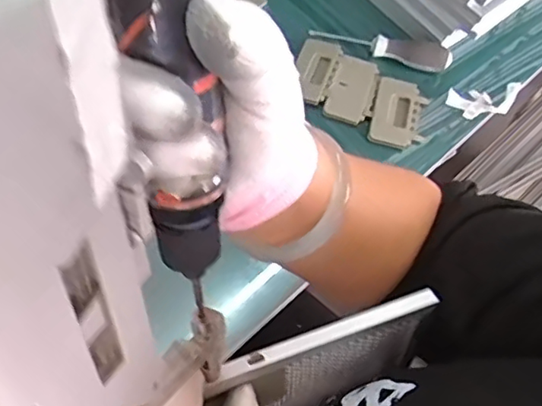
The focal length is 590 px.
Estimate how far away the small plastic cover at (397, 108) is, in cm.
63.6
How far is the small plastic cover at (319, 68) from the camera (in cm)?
65.4
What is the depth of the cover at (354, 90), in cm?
64.6
